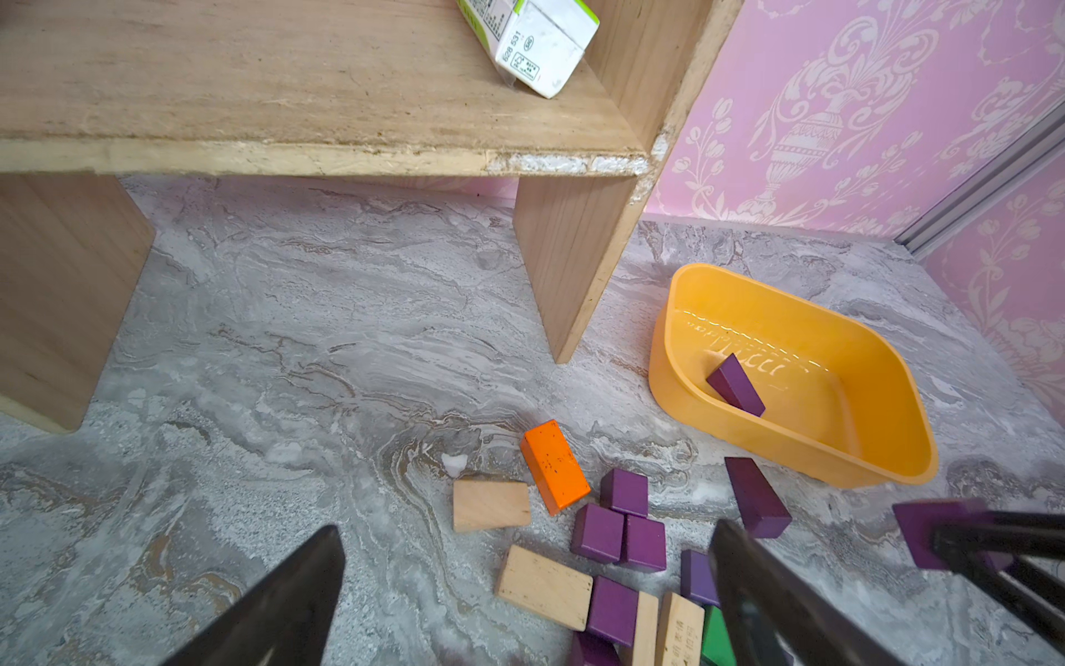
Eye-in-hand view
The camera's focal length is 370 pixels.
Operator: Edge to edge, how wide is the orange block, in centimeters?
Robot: 3.5
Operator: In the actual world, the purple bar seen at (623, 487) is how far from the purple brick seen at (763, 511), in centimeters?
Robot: 12.5
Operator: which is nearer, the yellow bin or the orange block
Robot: orange block
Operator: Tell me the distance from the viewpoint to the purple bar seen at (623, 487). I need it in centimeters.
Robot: 29.1
